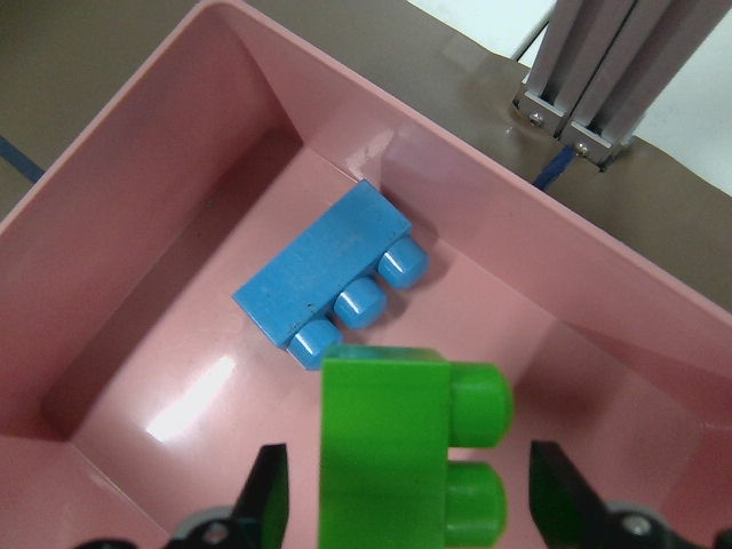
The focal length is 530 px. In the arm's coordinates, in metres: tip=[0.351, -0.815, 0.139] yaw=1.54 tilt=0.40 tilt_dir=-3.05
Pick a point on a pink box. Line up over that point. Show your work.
Pink box: at (145, 391)
Where the gripper would land: (407, 465)
Offset right in the picture ≈ -0.145 m
Offset up in the picture ≈ 0.035 m
Picture right, in the arm's axes = (cos(yaw), sin(yaw)) = (cos(1.54), sin(1.54)) = (0.031, 1.000)
Picture up, in the arm's axes = (-sin(yaw), cos(yaw)) = (-1.000, 0.031)
Move = offset right * picture right + offset up * picture up = -0.145 * (0.031, 1.000) + 0.035 * (-1.000, 0.031) = (-0.039, -0.144) m
New position = tip + move = (0.351, -0.815) + (-0.039, -0.144) = (0.312, -0.959) m
Length of the move = sqrt((-0.039)^2 + (-0.144)^2) = 0.149 m
Lined up before the move (within 0.02 m)? 0.149 >= 0.02, so no
